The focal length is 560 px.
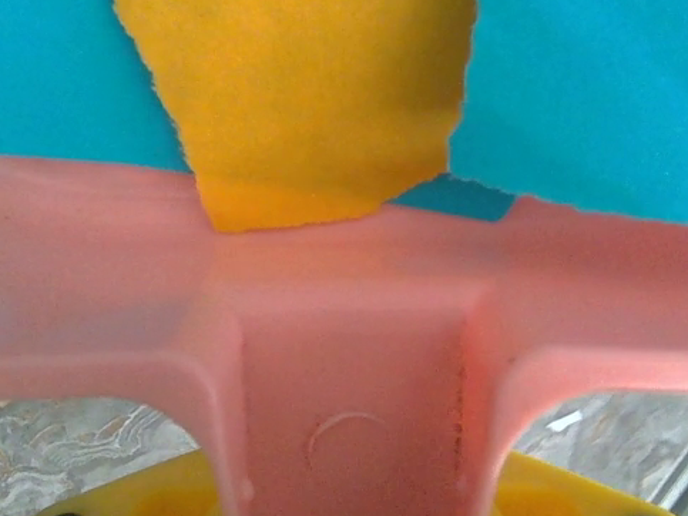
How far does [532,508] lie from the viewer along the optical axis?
0.244ft

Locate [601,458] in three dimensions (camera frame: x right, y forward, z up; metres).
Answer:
(0.162, 0.350, -0.126)

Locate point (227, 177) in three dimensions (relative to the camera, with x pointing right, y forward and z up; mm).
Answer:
(-14, 68, 10)

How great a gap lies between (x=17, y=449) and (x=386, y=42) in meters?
0.268

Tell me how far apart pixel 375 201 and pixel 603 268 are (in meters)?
0.027

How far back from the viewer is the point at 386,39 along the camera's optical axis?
0.207 ft

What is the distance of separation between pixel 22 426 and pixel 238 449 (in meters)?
0.247

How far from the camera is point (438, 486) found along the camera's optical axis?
2.38 inches

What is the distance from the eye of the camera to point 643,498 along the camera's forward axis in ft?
1.174

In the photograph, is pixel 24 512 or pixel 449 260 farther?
pixel 24 512

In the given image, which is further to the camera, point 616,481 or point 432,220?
point 616,481

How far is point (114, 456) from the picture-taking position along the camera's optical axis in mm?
266

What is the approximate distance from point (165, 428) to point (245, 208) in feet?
0.769

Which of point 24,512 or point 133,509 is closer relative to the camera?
point 133,509

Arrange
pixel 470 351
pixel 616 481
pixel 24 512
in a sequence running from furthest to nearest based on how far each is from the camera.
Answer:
pixel 616 481 > pixel 24 512 > pixel 470 351

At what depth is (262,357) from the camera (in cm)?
5.6

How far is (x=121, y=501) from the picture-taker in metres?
0.071

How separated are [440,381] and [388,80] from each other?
0.034 m

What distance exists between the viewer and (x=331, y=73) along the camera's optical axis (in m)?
0.064

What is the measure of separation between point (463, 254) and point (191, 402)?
32 mm

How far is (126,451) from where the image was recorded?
267mm

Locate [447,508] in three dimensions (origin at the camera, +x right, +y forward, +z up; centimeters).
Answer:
(1.1, 6.1, -2.7)

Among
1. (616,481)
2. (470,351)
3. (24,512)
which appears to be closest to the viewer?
(470,351)
